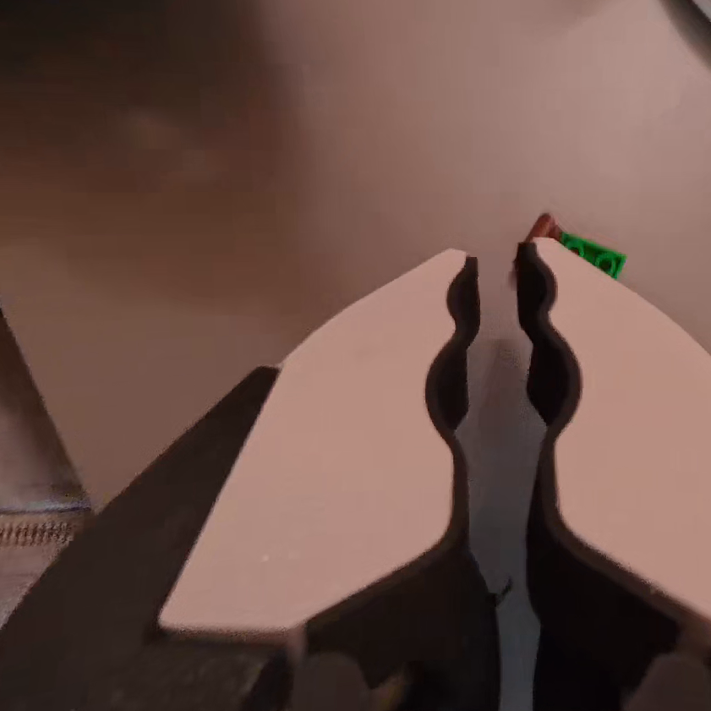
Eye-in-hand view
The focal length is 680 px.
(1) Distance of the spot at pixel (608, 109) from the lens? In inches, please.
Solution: 6.3 in.
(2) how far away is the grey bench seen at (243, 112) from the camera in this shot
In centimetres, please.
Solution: 18.0 cm.
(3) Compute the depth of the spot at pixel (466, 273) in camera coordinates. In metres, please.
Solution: 0.113 m.
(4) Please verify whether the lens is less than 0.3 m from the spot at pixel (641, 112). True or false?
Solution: True.
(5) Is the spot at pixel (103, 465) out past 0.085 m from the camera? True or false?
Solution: True.
